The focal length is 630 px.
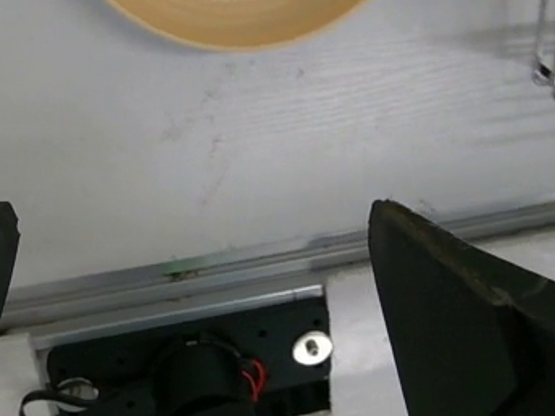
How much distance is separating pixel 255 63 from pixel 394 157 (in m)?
0.12

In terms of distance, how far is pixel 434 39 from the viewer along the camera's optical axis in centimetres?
38.9

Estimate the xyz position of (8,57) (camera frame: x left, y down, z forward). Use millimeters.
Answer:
(147, -83, 328)

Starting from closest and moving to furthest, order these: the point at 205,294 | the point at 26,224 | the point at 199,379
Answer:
the point at 26,224, the point at 199,379, the point at 205,294

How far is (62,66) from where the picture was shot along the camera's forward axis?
13.30 inches

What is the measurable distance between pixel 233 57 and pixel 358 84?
0.268 ft

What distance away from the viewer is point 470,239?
1.552ft

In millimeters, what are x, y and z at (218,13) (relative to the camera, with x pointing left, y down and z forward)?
(31, -103, 324)

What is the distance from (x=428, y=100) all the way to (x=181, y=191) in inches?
6.57

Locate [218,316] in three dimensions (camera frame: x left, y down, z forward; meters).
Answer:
(0.041, 0.074, 0.443)

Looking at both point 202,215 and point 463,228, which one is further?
point 463,228

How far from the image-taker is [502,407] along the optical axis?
87mm

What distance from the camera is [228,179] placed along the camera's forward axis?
0.40 m

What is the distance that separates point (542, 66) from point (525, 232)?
12.7 centimetres

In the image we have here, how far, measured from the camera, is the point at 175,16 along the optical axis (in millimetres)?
315

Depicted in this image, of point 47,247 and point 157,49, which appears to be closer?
point 157,49

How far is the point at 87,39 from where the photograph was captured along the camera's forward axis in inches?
13.17

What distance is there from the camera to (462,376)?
0.328 feet

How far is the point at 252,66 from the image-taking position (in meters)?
0.37

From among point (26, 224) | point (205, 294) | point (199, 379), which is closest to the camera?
point (26, 224)

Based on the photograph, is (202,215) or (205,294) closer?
(202,215)

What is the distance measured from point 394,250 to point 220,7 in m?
0.23

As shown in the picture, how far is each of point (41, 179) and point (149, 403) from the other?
0.19m
